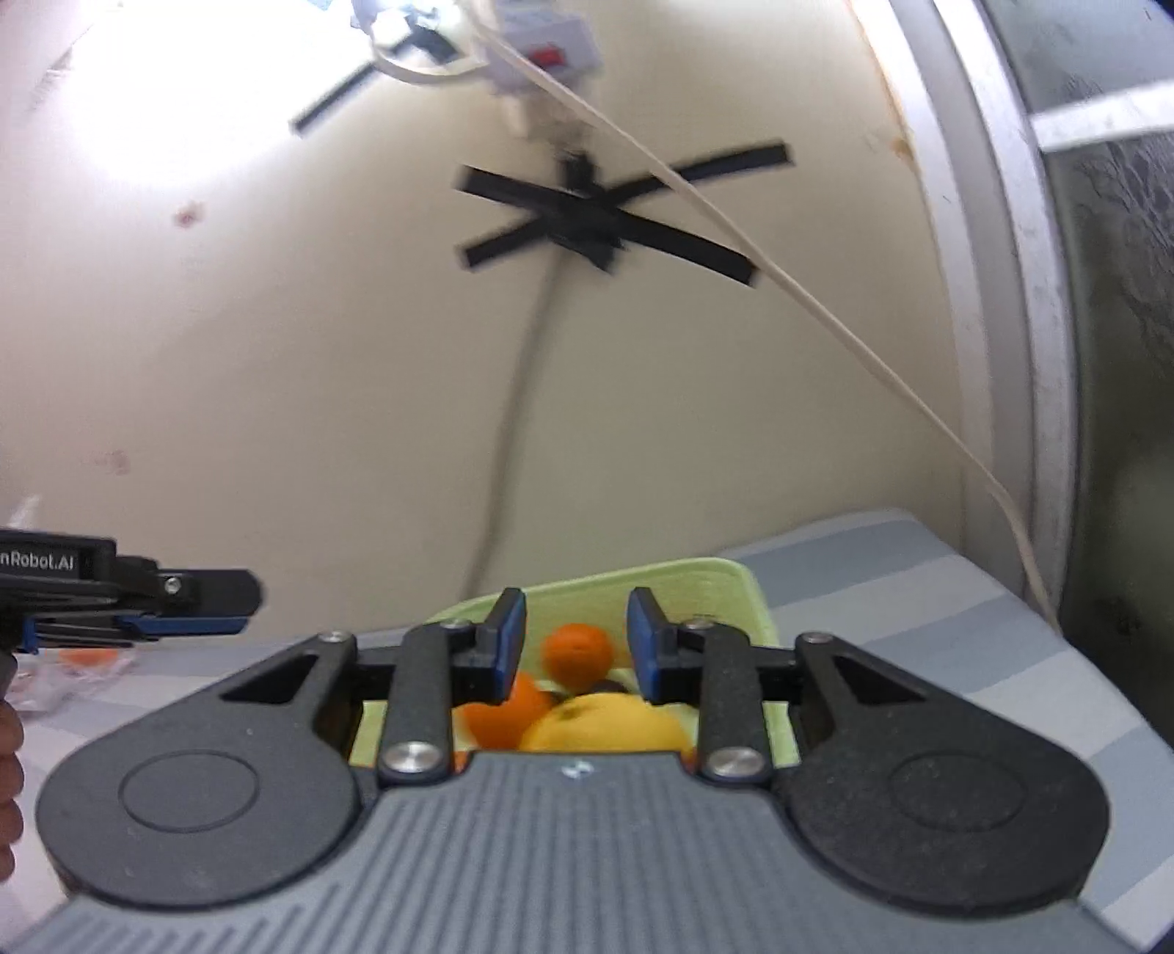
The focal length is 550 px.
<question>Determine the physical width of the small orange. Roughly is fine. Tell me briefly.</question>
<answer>Looks like 4cm.</answer>
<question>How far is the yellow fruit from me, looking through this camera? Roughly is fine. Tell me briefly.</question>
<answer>Its depth is about 17cm.</answer>
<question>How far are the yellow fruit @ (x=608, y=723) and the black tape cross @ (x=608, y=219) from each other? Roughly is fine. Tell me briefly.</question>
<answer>Approximately 30cm.</answer>
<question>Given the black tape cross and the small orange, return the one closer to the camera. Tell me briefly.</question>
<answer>the small orange</answer>
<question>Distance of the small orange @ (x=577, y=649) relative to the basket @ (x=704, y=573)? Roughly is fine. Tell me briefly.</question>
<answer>About 7cm apart.</answer>
